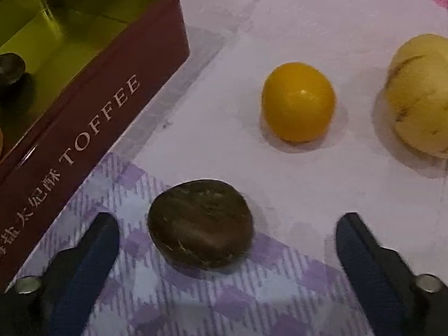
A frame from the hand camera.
Direction in the image for moving the dark brown fruit @ x=201, y=224 to the pale yellow striped fruit @ x=441, y=96? Answer up or down.
Options: down | up
up
Seen from the wrist camera, is moving the red tin @ x=80, y=151 toward the pale yellow striped fruit @ x=441, y=96 a move to the right or to the left?
Options: left | right
right
Horizontally in the photo, is the path from the dark brown fruit @ x=201, y=224 to the pale yellow striped fruit @ x=441, y=96 to the right or to the left?
Options: right | left
right
From what you can see, is the dark brown fruit @ x=201, y=224 narrow enough to fit between fingers opened to 5.4cm?
Options: Yes | No
Yes
On screen, relative to the red tin @ x=80, y=151, is the dark brown fruit @ x=201, y=224 up or down?
Options: down | up
down
